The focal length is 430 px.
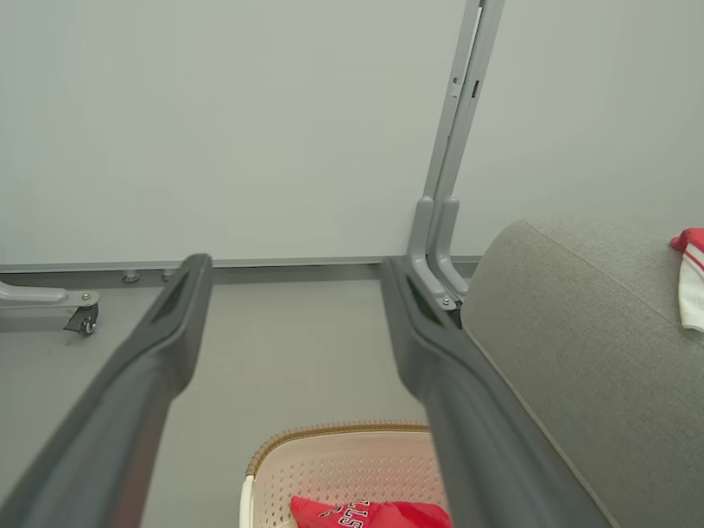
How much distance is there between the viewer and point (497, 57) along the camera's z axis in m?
0.904

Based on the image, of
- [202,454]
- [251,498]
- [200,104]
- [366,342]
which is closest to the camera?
[251,498]

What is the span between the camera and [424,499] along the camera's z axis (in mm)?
581

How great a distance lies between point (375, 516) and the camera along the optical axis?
50.2cm

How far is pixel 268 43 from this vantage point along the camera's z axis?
0.747 metres

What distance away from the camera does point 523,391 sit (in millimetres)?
655

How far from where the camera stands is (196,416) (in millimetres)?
673

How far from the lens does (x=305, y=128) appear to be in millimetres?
849

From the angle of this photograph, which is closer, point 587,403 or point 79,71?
point 587,403

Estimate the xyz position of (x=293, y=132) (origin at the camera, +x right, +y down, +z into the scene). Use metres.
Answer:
(-0.117, -0.267, 0.847)

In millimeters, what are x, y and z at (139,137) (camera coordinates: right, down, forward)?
(-401, -241, 750)

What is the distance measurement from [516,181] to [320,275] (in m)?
0.522

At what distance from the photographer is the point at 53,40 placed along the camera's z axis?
625 millimetres

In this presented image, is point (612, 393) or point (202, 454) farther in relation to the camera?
point (202, 454)

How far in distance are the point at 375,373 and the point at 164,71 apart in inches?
26.73

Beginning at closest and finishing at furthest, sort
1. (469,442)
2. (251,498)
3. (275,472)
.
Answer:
(469,442), (251,498), (275,472)

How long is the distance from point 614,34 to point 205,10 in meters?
0.854

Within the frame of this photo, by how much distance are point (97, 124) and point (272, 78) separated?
339 mm

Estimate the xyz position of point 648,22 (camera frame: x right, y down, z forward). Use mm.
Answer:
(635, -521, 970)

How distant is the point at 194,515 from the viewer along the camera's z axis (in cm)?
54.6

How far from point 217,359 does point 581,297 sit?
1.941 ft

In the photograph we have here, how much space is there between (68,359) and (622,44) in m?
1.305
